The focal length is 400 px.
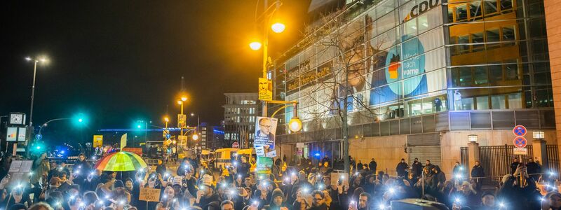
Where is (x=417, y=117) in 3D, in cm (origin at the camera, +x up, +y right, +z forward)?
(-86, 912, 2681)

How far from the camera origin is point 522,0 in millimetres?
25312

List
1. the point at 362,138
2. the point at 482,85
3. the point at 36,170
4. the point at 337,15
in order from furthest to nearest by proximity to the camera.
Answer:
the point at 362,138
the point at 482,85
the point at 337,15
the point at 36,170

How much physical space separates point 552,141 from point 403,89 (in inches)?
373

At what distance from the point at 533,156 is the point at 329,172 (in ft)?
38.9

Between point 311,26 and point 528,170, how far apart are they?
25771mm

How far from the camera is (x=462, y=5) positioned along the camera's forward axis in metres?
26.6

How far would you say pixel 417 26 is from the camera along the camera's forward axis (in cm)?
2778

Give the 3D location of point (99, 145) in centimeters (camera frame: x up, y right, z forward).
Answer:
(-409, -1831, 4088)

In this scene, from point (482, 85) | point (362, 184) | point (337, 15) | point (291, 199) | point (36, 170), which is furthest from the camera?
point (482, 85)

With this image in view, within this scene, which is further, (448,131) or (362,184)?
(448,131)

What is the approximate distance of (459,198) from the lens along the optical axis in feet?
31.1

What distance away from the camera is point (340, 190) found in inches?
432

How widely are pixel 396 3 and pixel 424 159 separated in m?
11.7

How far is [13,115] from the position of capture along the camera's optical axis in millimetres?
25859

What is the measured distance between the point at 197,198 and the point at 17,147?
29.9 meters

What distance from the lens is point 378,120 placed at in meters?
31.0

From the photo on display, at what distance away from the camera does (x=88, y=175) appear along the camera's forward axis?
11.9 metres

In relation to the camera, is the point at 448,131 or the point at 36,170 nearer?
the point at 36,170

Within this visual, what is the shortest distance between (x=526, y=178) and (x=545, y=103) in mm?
18009

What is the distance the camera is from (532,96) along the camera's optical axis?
24656 millimetres

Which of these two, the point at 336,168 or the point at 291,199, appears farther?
the point at 336,168

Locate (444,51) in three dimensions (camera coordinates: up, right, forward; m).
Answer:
(3.40, 10.43, 25.56)
